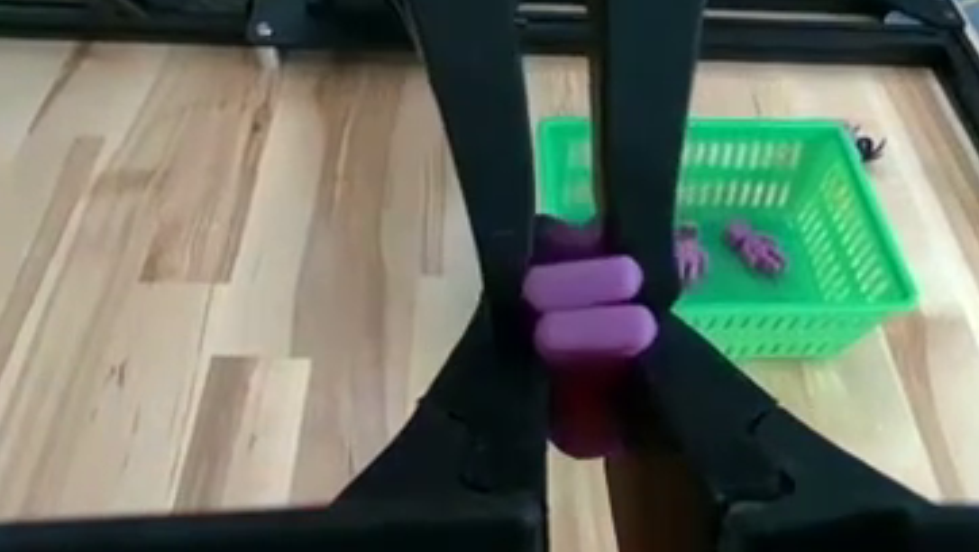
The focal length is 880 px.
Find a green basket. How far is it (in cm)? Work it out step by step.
Pixel: (772, 171)
Edges: (701, 238), (893, 238)
Apparent span = 893 - 701 = 192 px
Physical span ≈ 9.7 cm
Distance from the camera = focal length * physical span / apparent span = 880 * 9.7 / 192 = 44.5 cm
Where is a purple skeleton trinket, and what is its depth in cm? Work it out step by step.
Pixel: (758, 250)
Edges: (731, 223), (781, 272)
Apparent span = sqrt((781 - 731)^2 + (272 - 223)^2) = 70 px
Physical span ≈ 3.5 cm
Distance from the camera = focal length * physical span / apparent span = 880 * 3.5 / 70 = 44.0 cm
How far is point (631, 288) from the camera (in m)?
0.091
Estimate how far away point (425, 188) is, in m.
0.464
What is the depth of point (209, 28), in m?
0.529
